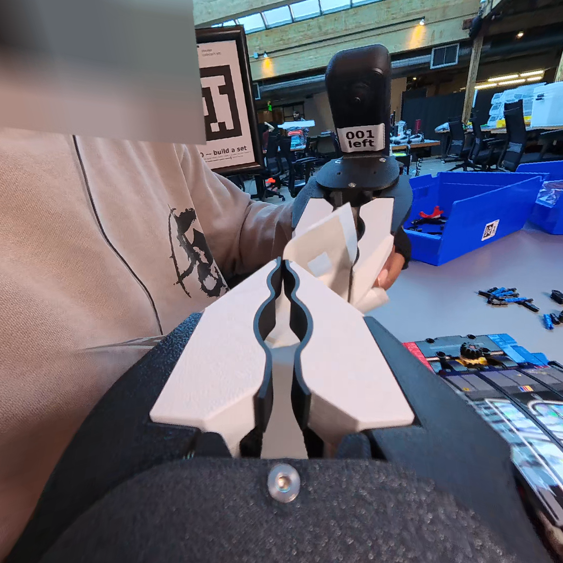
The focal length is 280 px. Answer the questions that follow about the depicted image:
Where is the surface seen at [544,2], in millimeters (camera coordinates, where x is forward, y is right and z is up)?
(4905, 4615, 4883)

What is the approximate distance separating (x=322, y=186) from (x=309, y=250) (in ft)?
0.38

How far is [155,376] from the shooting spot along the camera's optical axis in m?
0.07

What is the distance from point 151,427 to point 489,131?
547.2cm

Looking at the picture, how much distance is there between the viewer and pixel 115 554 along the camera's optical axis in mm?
41

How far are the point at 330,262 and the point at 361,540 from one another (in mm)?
136

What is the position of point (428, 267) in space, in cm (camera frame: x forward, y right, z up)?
(44.4, 23.8, 2.3)

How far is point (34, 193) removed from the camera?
0.633 feet

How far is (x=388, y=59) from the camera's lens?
0.621 feet

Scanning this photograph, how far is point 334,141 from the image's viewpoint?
14.043 feet

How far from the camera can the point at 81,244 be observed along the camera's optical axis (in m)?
0.22

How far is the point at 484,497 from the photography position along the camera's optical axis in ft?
0.16

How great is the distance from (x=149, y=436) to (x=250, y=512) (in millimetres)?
28

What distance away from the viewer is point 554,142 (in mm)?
2847

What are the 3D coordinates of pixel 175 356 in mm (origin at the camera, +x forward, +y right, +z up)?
(80, -30, -21)

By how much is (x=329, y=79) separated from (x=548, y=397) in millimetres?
237

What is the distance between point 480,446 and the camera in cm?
5.7

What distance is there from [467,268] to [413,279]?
3.67 inches
